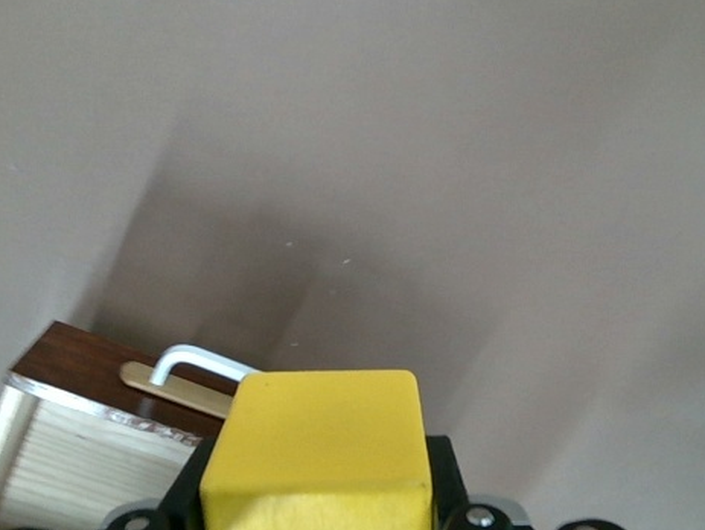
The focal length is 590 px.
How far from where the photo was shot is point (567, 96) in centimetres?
50.9

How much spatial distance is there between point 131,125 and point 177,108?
4.0cm

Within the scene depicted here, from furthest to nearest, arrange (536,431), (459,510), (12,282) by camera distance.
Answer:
(536,431) → (12,282) → (459,510)

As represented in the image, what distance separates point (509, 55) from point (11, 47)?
0.400 meters

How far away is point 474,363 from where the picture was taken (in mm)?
598

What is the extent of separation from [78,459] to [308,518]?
377mm

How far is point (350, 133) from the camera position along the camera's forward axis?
50.3cm

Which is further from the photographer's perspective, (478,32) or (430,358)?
(430,358)

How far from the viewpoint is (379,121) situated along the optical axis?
0.501 meters

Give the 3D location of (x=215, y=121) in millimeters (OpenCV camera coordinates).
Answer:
(-114, -120, 489)

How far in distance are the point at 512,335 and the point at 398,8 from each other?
32.8 cm

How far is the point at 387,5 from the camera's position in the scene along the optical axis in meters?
0.468

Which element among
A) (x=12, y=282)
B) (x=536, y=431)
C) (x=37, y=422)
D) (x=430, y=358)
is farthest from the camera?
(x=536, y=431)

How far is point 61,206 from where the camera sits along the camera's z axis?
0.501m

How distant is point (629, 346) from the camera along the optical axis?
2.002ft

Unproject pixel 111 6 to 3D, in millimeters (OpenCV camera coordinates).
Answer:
(-186, -199, 450)

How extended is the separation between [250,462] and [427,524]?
0.041m

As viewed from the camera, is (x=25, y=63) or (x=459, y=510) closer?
(x=459, y=510)

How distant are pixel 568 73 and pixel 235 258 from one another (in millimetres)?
335

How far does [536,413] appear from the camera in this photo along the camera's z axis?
629mm

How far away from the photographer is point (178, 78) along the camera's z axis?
474 mm

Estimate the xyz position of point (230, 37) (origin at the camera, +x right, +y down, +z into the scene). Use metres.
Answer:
(-0.097, -0.182, 0.466)

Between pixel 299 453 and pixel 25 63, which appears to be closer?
pixel 299 453
